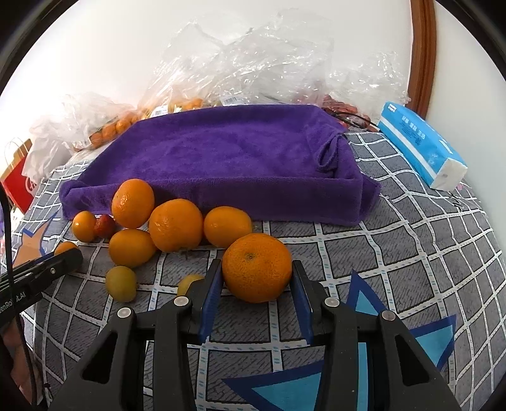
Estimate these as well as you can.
From the image, the width of the large orange located at [257, 263] is estimated at 38 millimetres.
Weighing the purple towel against the large orange located at [257, 263] for camera distance, the nearer is the large orange.
